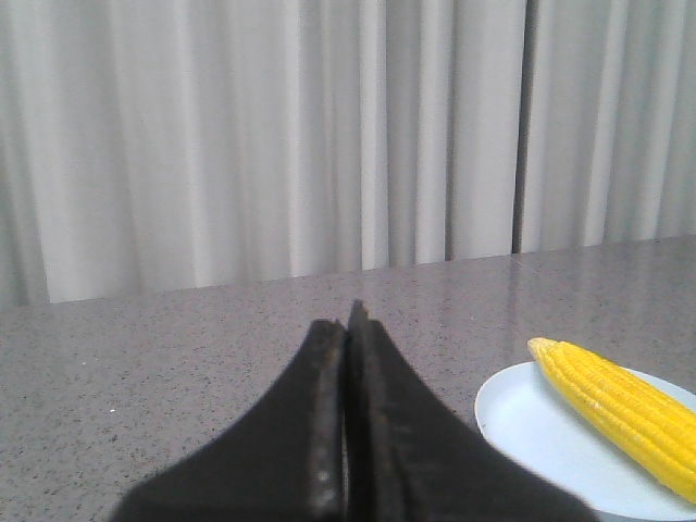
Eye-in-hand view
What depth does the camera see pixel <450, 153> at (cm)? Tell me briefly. Roughly 81.0 centimeters.
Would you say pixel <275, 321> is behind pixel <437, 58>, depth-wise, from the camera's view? No.
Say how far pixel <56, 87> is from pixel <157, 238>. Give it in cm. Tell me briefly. Around 21.8 centimeters.
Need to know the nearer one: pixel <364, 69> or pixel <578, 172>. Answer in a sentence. It's pixel <364, 69>.
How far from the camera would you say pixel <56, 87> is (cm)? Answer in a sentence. The depth is 63.5 centimeters.
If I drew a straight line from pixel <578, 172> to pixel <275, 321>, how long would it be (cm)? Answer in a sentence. I'd say 54.9 centimeters.
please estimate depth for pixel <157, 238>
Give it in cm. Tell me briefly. Maybe 72.6 centimeters.
